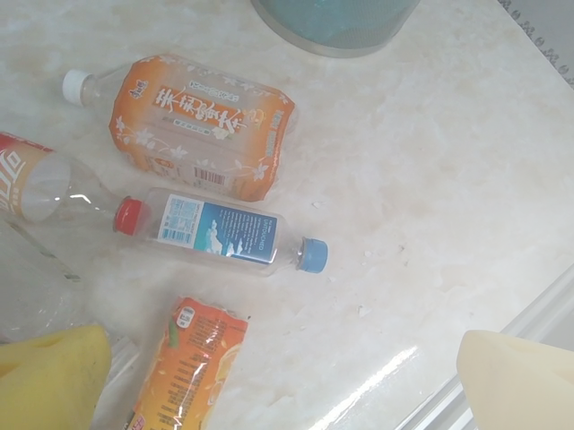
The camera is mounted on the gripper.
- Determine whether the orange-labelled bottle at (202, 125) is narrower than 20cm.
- Yes
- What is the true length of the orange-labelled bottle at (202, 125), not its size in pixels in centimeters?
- 18.3cm
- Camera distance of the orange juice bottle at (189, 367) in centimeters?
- 24.7cm
